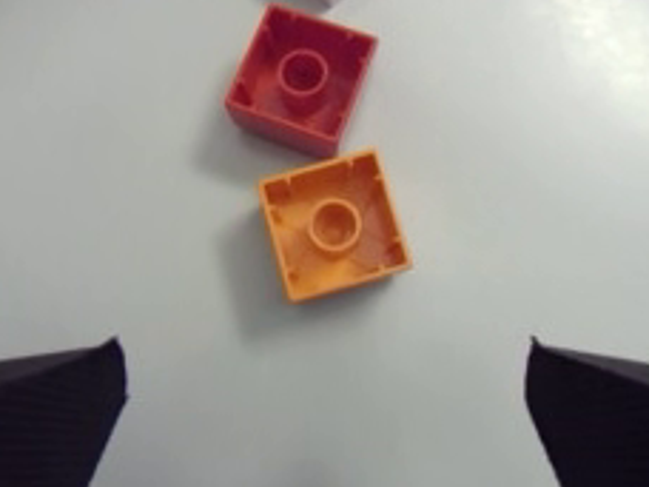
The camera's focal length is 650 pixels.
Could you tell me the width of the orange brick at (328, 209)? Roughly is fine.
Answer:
0.03 meters
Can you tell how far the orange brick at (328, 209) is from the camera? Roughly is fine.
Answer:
0.16 meters
